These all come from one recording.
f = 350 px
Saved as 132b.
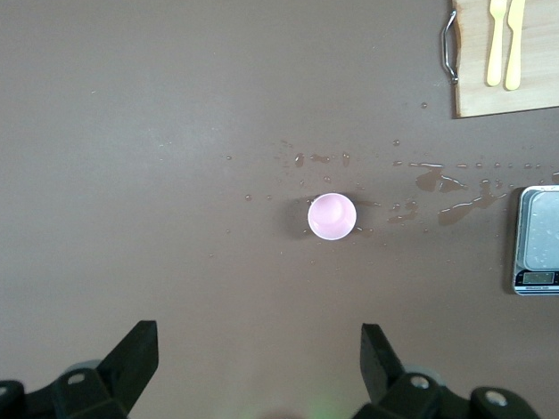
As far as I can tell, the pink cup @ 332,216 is 59.1 centimeters from the camera.
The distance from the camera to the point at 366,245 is 64.6 centimeters.
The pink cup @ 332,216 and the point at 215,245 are 22.6 centimeters apart.
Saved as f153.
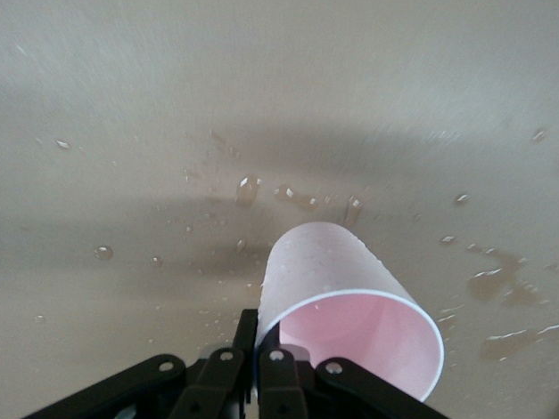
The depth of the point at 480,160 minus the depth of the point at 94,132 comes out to 4.5 centimeters.
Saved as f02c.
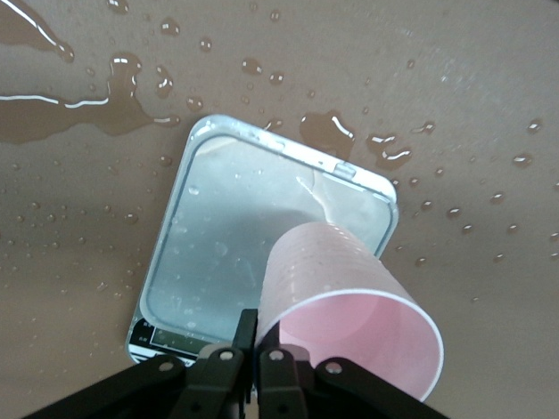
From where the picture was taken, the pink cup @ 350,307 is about 19.8 centimeters away.
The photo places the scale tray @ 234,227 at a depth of 21.8 centimeters.
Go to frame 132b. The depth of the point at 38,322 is 68.9 centimeters.
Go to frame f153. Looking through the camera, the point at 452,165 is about 27.3 centimeters away.
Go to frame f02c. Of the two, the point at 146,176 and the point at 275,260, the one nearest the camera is the point at 275,260.
